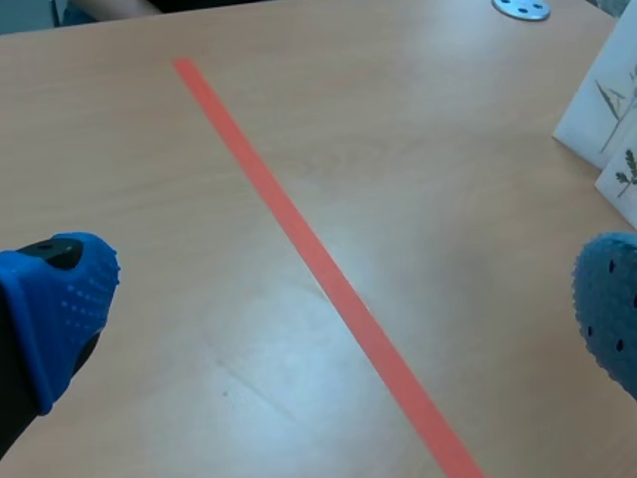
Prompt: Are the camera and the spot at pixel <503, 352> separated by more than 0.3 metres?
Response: Yes

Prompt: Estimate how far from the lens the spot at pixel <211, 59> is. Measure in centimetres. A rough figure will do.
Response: 58 centimetres

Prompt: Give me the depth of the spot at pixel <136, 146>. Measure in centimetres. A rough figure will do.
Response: 48 centimetres

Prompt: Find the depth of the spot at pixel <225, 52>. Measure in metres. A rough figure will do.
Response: 0.60 metres

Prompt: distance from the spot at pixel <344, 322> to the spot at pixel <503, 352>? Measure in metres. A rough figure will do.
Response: 0.11 metres

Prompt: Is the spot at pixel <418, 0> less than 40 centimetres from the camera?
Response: No

